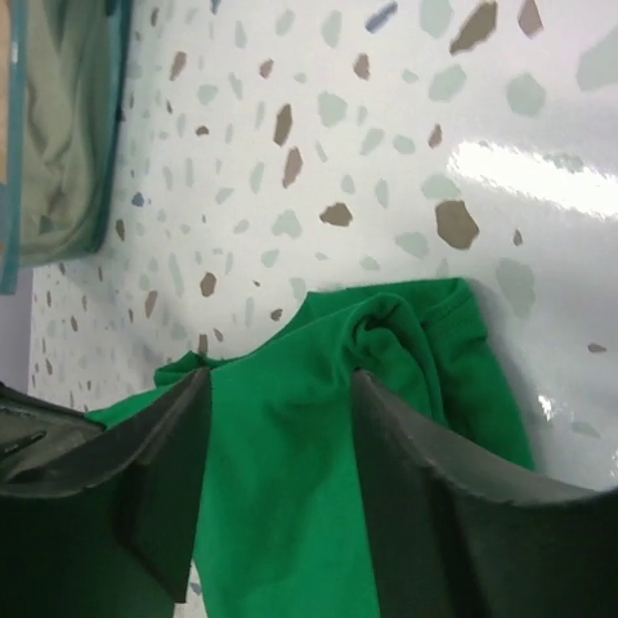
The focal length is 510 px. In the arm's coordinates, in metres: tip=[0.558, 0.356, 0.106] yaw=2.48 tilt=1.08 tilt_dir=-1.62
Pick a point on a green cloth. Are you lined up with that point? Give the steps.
Green cloth: at (281, 552)
Going straight down, the gripper lands at: (387, 359)
Gap right in the picture ≈ -0.068 m
Gap up in the picture ≈ -0.105 m
Picture right, in the arm's axes = (cos(yaw), sin(yaw)) = (cos(2.48), sin(2.48)) = (-0.789, 0.614)
Picture up, in the arm's axes = (-sin(yaw), cos(yaw)) = (-0.614, -0.789)
Move = gap right × picture right + gap up × picture up = -0.068 × (-0.789, 0.614) + (-0.105) × (-0.614, -0.789) = (0.118, 0.041) m
New position = tip + move = (0.558, 0.356) + (0.118, 0.041) = (0.676, 0.397) m
Distance to move = √(0.118² + 0.041²) = 0.125 m
Lined up (within 0.02 m)? 0.125 ≥ 0.02, so no
